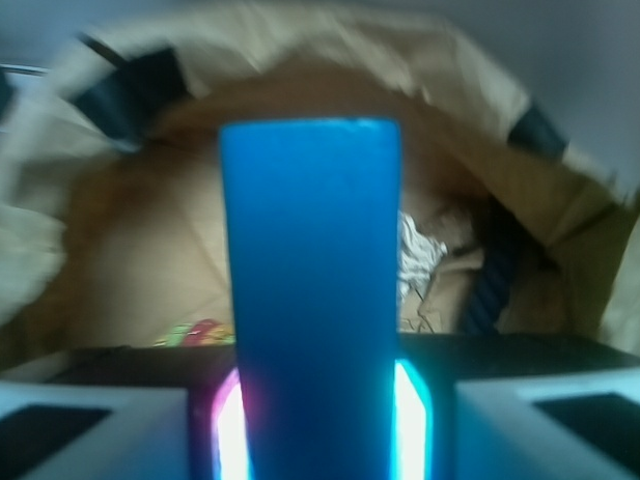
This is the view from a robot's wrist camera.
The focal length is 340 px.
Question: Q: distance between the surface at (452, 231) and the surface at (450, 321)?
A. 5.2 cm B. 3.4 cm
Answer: A.

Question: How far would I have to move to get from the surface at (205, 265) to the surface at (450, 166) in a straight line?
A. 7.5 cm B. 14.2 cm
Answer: B.

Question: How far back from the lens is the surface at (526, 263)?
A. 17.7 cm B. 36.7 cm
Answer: A.

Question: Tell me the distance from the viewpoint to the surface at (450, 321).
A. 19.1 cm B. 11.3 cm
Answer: A.

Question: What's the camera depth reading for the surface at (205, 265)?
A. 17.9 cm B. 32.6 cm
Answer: A.

